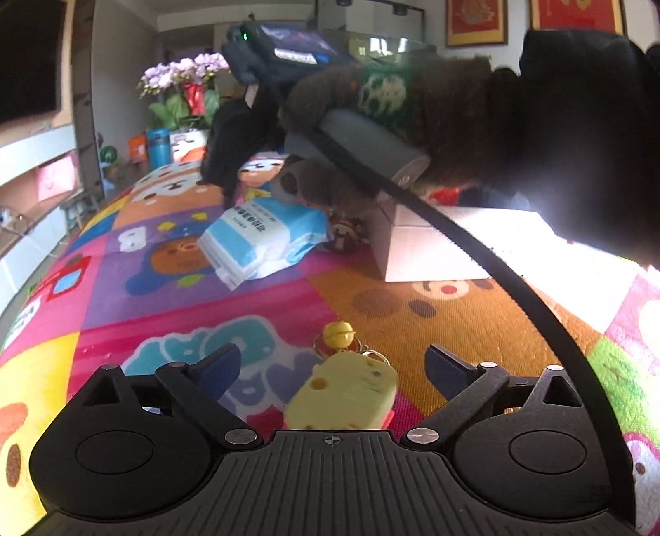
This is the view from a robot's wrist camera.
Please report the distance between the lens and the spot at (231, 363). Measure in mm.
118 millimeters.
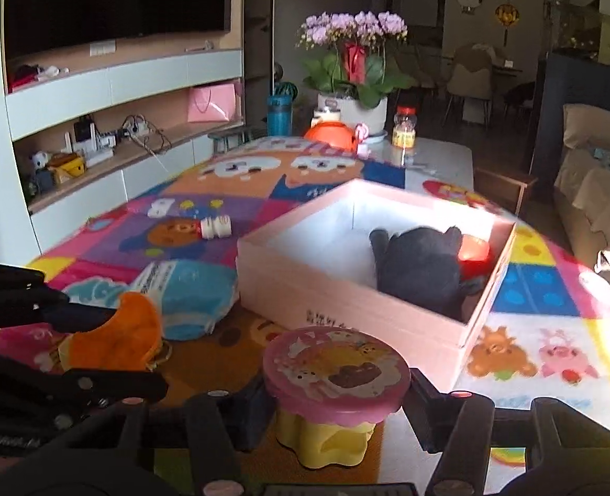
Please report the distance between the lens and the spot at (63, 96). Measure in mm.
1412 millimeters.
